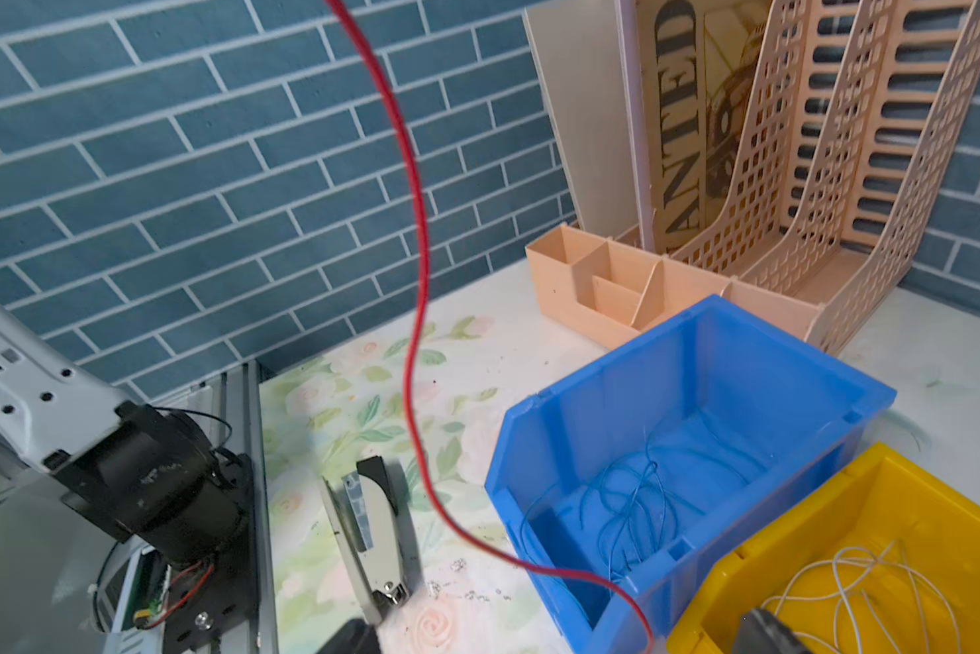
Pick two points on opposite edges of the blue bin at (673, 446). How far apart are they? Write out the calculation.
Physical size ≈ 15.1 cm
Opposite edges: (599, 359), (759, 529)
Size in pixels = √((759 − 599)² + (529 − 359)²) = 233 px
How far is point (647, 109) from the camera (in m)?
0.414
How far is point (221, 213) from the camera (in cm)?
55.5
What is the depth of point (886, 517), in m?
0.300
